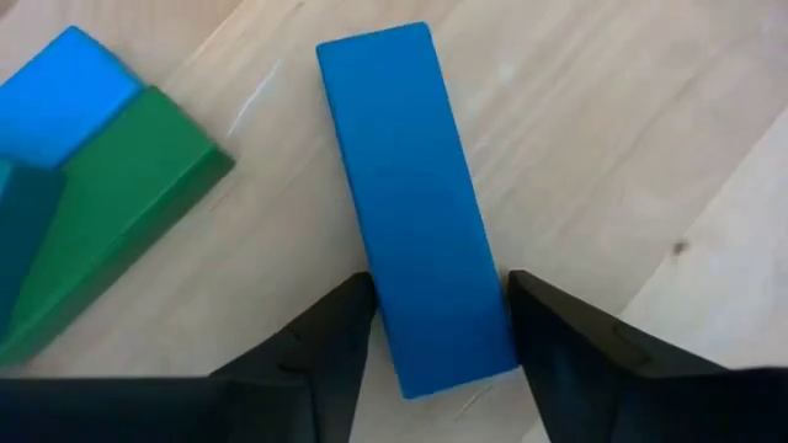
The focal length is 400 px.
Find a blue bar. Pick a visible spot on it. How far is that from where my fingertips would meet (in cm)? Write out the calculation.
Where the fingertips would meet: pixel (435, 291), depth ~ 10.9 cm
Blue bar: pixel (420, 219), depth ~ 7.4 cm
Forward = object depth - fingertip depth = 7.4 - 10.9 = -3.5 cm
Right of the fingertips ~ -0.6 cm
Down from the fingertips ~ -1.9 cm
Straight-line distance = sqrt(forward**2 + right**2 + down**2) = sqrt((-3.5)**2 + (-0.6)**2 + (-1.9)**2) = 4.0 cm
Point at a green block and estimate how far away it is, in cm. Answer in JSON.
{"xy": [152, 164], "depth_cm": 8.0}
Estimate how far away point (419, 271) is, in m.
0.073
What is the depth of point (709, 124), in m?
0.082
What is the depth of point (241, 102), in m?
0.085
